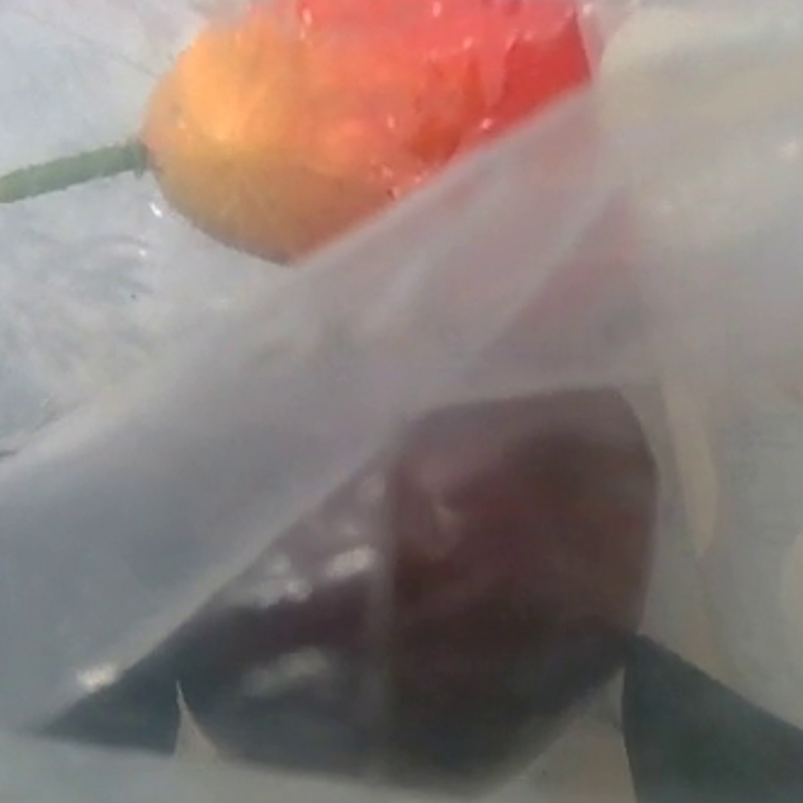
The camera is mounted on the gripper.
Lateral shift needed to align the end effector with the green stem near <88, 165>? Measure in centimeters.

left: 7.5 cm

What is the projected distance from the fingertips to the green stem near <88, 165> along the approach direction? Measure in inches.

5.1 in

